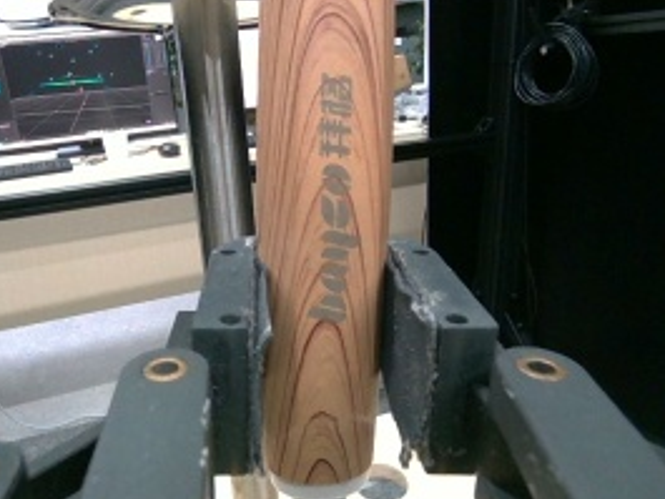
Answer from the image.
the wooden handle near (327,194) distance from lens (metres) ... 0.09
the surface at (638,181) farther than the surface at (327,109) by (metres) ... 1.09
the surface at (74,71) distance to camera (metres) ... 1.74
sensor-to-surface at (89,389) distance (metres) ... 1.85
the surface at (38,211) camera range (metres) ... 0.97
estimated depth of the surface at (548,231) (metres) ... 1.45
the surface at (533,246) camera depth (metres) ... 1.51
